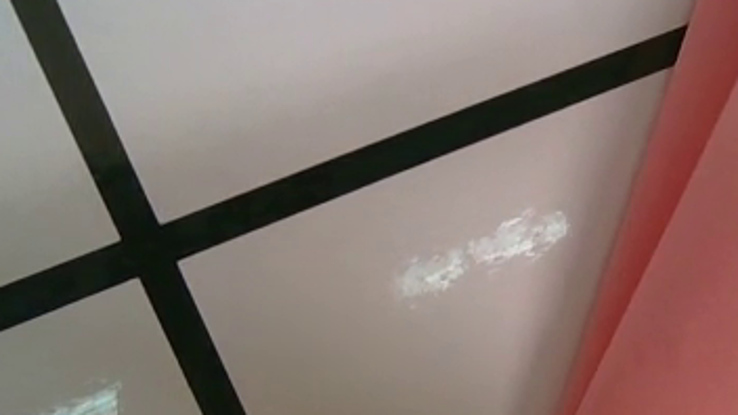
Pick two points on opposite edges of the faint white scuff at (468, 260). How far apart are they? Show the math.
Physical span ≈ 2.2 cm
Edges: (396, 292), (567, 218)
Span in the image = √((567 - 396)² + (292 - 218)²) = 186 px
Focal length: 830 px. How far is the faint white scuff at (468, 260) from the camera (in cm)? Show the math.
Depth = focal length · physical span / span in the image = 830 · 2.2 / 186 = 9.8 cm
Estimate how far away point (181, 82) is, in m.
0.084
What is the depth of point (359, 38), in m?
0.089
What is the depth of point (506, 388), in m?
0.094
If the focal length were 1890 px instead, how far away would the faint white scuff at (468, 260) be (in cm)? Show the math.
Depth = focal length · physical span / span in the image = 1890 · 2.2 / 186 = 22.4 cm
